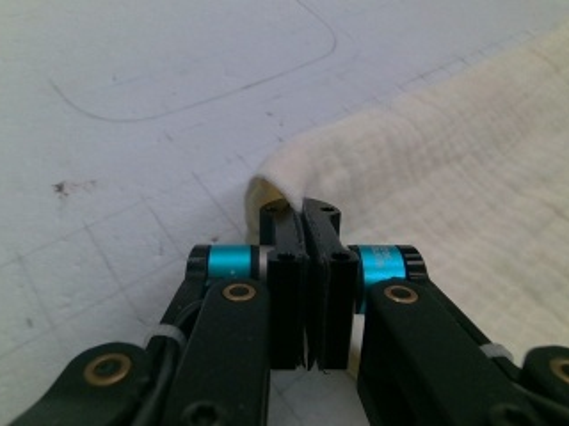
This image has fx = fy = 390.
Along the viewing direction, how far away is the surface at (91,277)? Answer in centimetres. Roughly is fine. 11 centimetres.
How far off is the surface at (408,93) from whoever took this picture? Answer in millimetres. Depth: 195 millimetres.
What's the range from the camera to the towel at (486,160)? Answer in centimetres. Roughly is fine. Approximately 18 centimetres.
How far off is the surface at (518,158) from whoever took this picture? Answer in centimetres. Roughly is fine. 18 centimetres from the camera.
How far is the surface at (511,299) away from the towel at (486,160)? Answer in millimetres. It comes to 68 millimetres.
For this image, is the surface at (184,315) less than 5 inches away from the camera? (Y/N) Y
